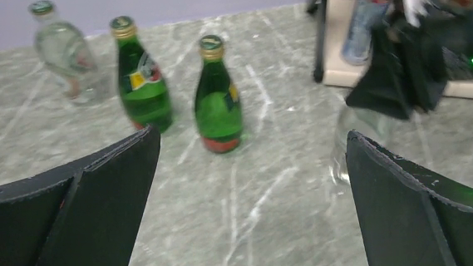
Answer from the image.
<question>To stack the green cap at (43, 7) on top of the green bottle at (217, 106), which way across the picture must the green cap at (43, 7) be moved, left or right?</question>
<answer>Right.</answer>
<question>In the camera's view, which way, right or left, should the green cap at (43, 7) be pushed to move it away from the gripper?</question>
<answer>Left.</answer>
